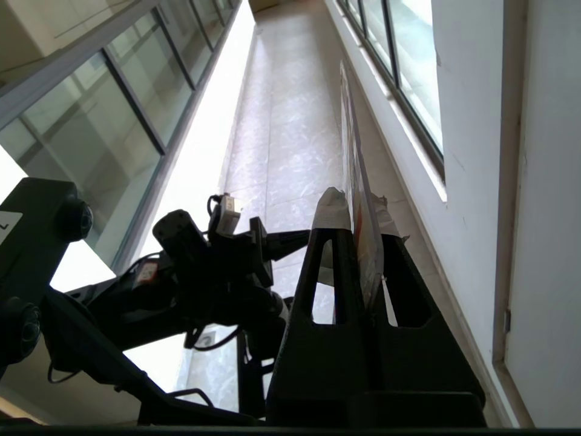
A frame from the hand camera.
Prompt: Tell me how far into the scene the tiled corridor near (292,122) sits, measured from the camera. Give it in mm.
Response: 3781 mm

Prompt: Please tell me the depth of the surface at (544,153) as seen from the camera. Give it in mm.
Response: 639 mm

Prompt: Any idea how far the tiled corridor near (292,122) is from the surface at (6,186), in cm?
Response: 291.8 cm

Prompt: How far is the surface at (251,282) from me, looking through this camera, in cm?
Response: 58.2 cm

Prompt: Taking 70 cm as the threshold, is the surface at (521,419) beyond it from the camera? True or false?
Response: true

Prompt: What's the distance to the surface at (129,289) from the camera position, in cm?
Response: 56.0 cm

